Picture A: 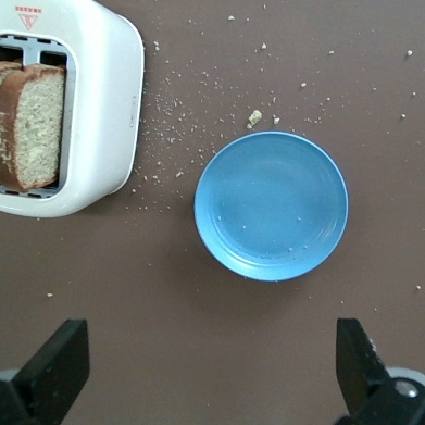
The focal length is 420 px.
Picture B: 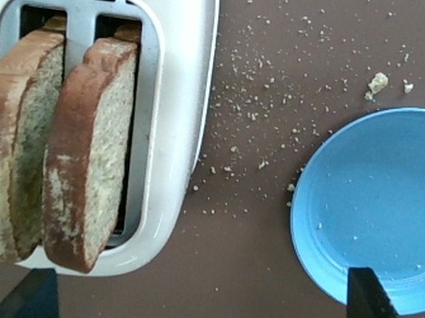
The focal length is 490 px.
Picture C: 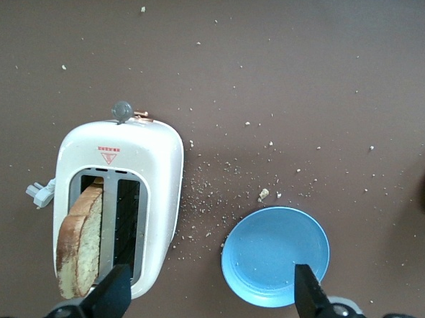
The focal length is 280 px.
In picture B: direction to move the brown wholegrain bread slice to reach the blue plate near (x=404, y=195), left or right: right
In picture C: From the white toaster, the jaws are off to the right as seen in the photo.
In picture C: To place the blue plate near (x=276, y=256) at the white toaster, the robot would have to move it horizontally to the left in the image.
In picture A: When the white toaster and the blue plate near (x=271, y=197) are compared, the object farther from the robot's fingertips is the blue plate.
